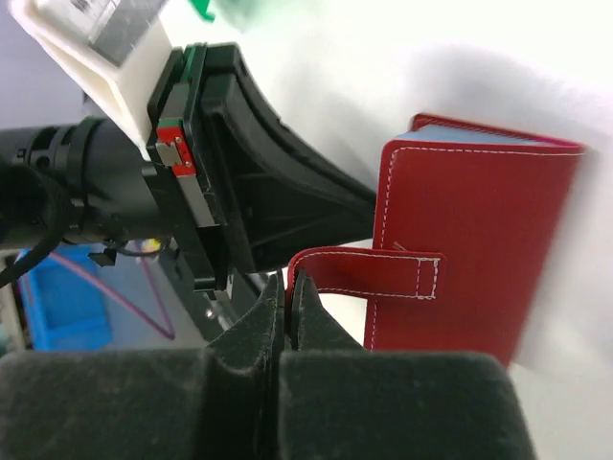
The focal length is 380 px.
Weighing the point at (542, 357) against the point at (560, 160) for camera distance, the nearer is the point at (560, 160).
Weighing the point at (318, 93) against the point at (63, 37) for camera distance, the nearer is the point at (63, 37).
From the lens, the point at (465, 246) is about 14.9cm away.
